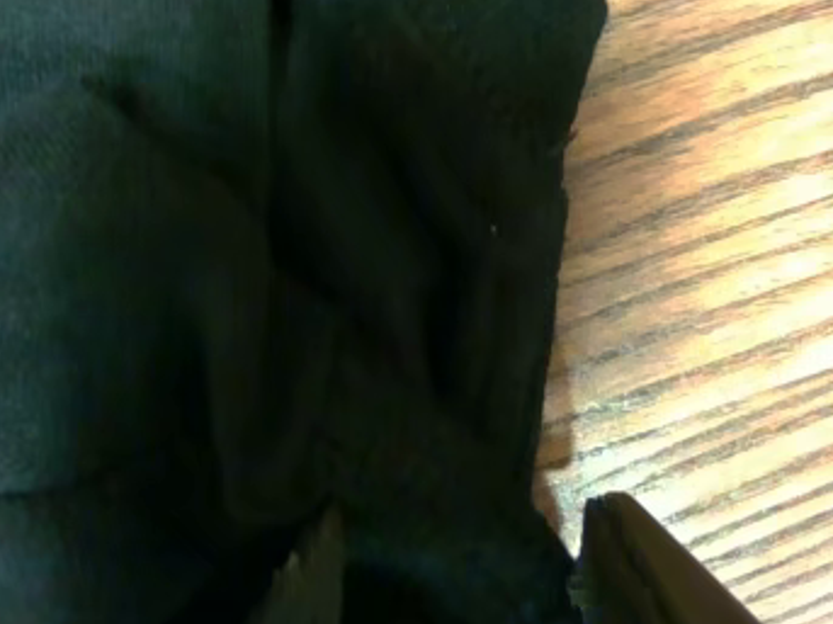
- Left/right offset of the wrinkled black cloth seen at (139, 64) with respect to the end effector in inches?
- With respect to the gripper tips, the lateral displacement of the wrinkled black cloth is 1.4 inches to the left.
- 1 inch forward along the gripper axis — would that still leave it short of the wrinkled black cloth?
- no
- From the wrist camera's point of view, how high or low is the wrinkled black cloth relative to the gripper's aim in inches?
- In the wrist camera image, the vertical offset of the wrinkled black cloth from the gripper's pointing line is 2.1 inches up.
